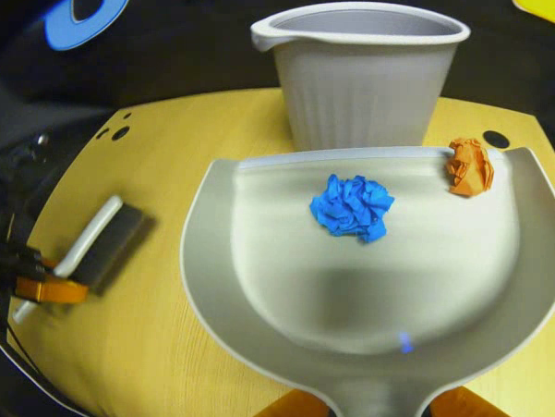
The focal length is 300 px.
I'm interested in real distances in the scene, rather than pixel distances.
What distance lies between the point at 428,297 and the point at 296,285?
0.08 m

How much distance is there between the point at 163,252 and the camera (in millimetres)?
413

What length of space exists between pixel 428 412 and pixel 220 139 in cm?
55.3

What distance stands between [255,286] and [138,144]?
0.59 metres

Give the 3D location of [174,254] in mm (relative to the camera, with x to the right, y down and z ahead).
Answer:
(-152, 68, 406)

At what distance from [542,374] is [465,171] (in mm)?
289

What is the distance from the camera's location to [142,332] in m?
0.34

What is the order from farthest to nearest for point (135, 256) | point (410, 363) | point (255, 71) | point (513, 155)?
point (255, 71) > point (135, 256) > point (513, 155) > point (410, 363)

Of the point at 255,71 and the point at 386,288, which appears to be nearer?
the point at 386,288

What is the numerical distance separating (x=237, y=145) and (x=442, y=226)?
42.7 cm

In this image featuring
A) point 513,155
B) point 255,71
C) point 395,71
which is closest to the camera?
point 513,155

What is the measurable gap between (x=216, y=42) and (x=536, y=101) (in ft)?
2.12

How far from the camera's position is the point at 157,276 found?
1.283 feet

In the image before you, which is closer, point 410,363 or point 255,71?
point 410,363

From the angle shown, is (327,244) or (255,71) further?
(255,71)

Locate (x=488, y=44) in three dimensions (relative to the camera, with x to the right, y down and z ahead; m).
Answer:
(0.310, -0.338, 0.335)

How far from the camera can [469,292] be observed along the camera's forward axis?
13.3 cm

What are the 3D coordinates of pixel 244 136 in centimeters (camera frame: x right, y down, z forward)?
(-6.8, -14.9, 53.5)

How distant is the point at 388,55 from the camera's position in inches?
7.68

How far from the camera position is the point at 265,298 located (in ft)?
0.57

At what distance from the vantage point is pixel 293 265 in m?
0.18

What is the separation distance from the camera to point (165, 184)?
50.2 cm

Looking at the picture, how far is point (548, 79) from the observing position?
12.86 inches
